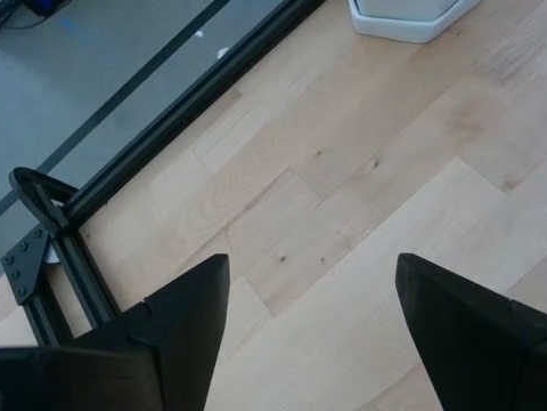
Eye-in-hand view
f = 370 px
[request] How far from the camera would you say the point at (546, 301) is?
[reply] Somewhere near 24.2 centimeters.
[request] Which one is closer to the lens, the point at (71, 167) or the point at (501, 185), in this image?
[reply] The point at (501, 185), it seems.
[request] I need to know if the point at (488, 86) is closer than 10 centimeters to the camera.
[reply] No
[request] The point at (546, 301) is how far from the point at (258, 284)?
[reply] Close to 20.9 centimeters.
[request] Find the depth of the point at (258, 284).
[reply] Close to 31.1 centimeters.
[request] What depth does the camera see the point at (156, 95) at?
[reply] 157.4 centimeters or so.
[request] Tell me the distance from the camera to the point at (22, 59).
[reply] Around 198.2 centimeters.
